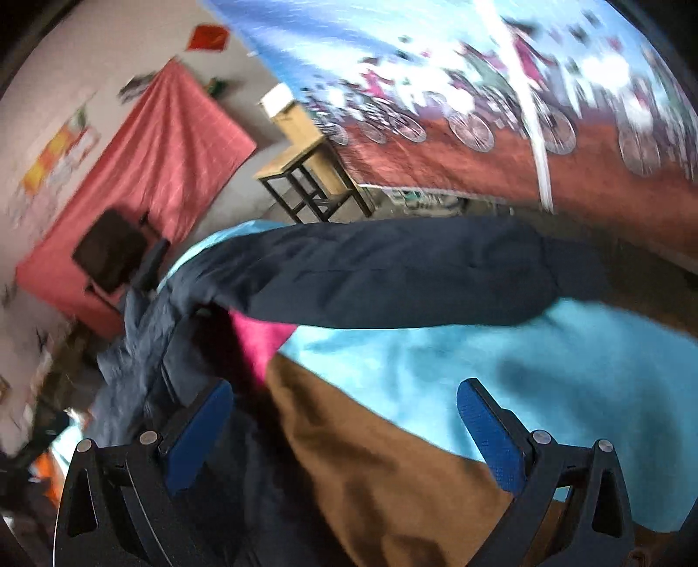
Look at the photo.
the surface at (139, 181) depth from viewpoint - 1280 millimetres
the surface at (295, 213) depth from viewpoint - 1263 millimetres
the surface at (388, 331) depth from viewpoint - 172 millimetres
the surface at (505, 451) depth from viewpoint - 65 millimetres
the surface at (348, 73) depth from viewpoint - 532 millimetres
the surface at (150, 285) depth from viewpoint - 1219 millimetres
